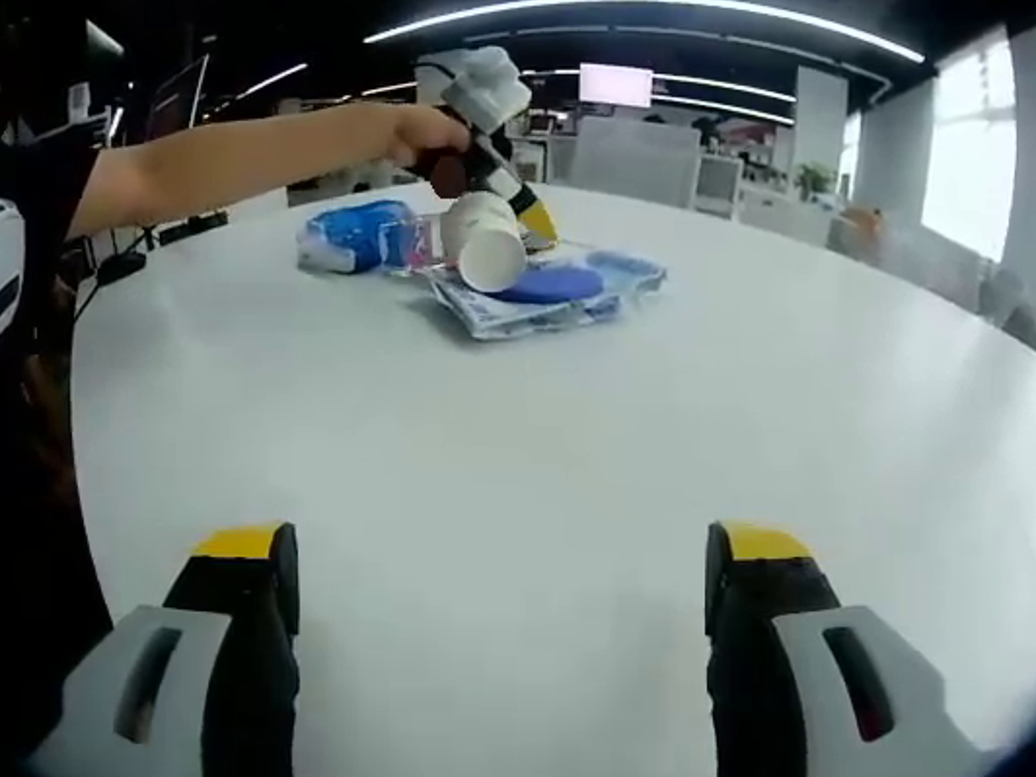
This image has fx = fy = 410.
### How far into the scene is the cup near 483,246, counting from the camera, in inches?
~12.1 in

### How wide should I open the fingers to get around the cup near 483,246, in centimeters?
~6.0 cm

